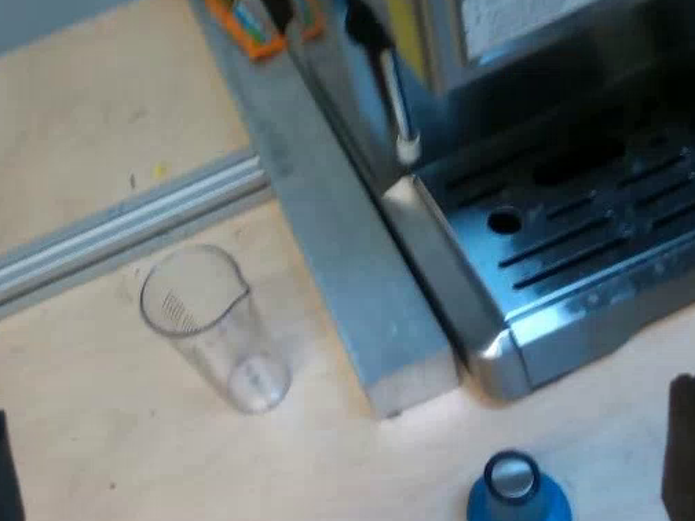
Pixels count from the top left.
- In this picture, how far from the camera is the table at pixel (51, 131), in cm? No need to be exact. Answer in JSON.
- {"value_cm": 66}
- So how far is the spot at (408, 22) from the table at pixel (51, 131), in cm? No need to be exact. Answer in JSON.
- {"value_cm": 46}
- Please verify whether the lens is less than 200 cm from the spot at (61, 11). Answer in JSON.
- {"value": true}
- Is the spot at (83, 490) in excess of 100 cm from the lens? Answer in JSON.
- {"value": false}
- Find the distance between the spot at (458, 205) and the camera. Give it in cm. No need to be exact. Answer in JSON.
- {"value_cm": 47}
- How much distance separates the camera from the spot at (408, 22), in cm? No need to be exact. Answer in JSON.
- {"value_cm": 28}
